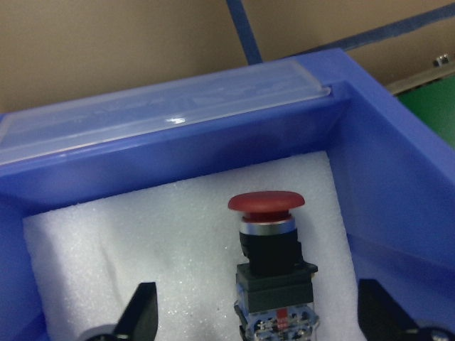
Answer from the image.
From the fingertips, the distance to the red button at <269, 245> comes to 23 millimeters.
